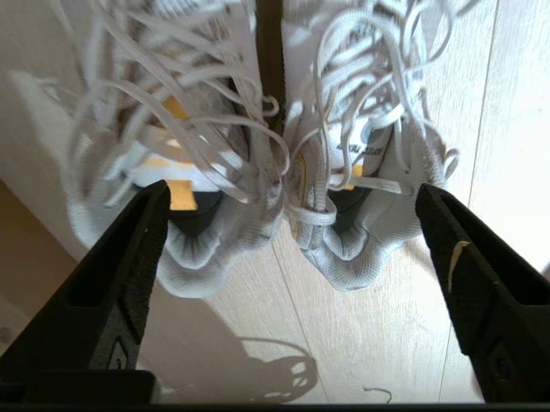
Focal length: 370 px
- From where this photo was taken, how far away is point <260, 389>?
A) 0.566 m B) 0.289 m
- A
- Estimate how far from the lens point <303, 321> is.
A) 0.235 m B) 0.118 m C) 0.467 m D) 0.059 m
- C
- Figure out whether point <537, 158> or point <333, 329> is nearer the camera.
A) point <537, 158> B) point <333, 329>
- A
